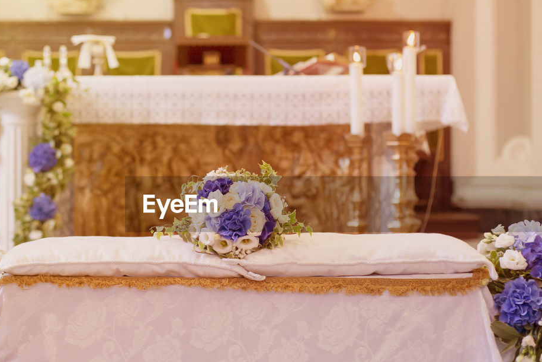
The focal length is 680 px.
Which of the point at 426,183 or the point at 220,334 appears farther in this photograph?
the point at 426,183

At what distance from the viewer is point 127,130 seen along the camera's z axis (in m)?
4.15

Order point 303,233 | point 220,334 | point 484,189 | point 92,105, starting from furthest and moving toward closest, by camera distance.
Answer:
point 484,189
point 92,105
point 303,233
point 220,334

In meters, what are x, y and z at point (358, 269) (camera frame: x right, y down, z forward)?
(0.25, 0.25, 1.92)

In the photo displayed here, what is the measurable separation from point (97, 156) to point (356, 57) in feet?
5.41

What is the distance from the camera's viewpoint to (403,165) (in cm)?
387

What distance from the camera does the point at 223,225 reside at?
1843 mm

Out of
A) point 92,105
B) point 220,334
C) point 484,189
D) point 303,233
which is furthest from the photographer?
point 484,189

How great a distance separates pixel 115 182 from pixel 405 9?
13.3ft

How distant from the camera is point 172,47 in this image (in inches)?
266

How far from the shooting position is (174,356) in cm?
185

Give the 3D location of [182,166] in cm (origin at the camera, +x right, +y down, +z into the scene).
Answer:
(-55, -9, 423)

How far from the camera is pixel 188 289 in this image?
1.87 meters

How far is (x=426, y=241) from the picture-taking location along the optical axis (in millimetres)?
2005

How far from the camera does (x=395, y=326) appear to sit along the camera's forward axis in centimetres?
190

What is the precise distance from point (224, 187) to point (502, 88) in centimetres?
494

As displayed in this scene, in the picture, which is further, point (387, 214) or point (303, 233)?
point (387, 214)

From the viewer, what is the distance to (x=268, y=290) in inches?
73.7

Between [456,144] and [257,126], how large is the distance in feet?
10.2

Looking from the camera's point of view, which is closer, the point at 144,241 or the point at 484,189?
the point at 144,241

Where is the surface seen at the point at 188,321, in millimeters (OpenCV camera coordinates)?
(-228, 388, 1858)

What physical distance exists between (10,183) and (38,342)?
2.06 metres

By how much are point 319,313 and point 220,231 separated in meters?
0.36
